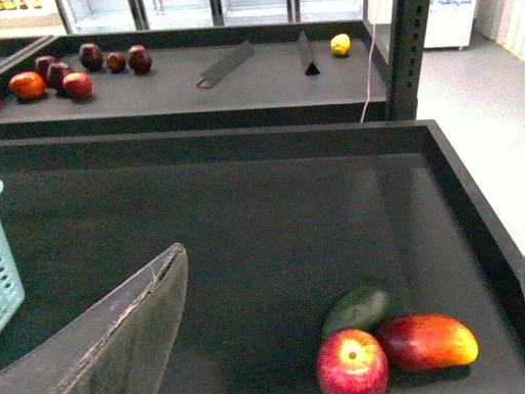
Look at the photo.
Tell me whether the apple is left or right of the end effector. Right
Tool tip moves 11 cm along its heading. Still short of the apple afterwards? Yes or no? Yes
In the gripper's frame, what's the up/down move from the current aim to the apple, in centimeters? 32.2 cm down
